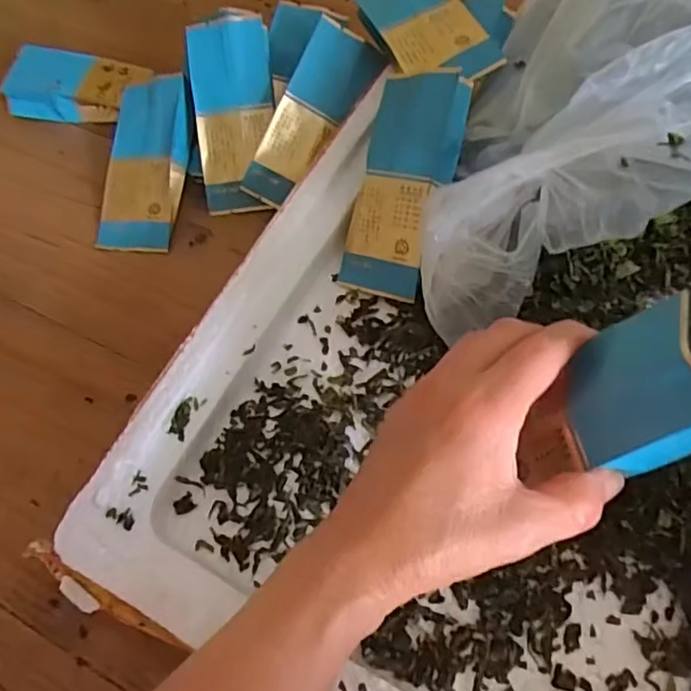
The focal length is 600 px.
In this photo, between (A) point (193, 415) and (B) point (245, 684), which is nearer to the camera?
(B) point (245, 684)

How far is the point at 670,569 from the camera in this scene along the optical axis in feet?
0.919

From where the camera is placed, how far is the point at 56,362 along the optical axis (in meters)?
0.386

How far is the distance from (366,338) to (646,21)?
21.1cm

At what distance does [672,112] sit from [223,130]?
28.3 cm

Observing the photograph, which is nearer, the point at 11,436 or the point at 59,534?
the point at 59,534

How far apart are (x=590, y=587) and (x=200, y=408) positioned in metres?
0.215

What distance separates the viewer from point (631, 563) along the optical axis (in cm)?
28.6

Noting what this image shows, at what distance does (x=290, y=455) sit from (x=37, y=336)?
0.196 m

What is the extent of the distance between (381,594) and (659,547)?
0.153 m

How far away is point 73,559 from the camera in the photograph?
0.926 ft

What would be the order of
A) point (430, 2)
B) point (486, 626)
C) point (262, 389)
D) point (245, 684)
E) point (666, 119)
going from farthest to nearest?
point (430, 2), point (262, 389), point (486, 626), point (666, 119), point (245, 684)

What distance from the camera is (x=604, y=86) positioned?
25.9 centimetres

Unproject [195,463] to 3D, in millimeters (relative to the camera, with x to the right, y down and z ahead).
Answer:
(-80, 63, 320)

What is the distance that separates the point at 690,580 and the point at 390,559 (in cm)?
15.6

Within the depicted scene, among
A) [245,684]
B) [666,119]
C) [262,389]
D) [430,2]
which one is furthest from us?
[430,2]

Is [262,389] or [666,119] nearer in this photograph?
[666,119]

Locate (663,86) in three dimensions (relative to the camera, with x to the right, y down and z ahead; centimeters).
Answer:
(13.3, -10.9, 25.0)

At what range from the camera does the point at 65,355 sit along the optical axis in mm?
387

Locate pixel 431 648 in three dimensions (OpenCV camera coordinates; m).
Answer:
(0.040, 0.140, 0.275)

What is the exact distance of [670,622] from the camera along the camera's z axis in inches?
10.73

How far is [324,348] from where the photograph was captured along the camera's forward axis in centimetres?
35.3

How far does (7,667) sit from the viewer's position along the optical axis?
31.1 centimetres
